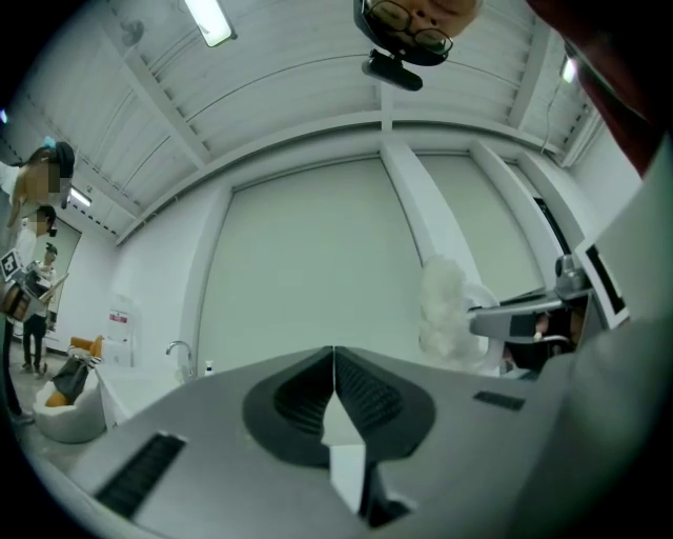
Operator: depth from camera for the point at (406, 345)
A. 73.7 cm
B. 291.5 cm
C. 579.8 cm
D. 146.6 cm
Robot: A
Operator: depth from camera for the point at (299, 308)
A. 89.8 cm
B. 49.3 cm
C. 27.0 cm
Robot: A
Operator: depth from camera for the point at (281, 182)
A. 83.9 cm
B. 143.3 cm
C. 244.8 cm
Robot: B
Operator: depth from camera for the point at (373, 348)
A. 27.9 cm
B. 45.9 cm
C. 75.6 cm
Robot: C
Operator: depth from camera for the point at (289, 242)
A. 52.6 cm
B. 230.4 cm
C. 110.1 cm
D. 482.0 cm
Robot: C
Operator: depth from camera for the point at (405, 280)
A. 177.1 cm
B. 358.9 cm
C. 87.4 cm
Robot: C
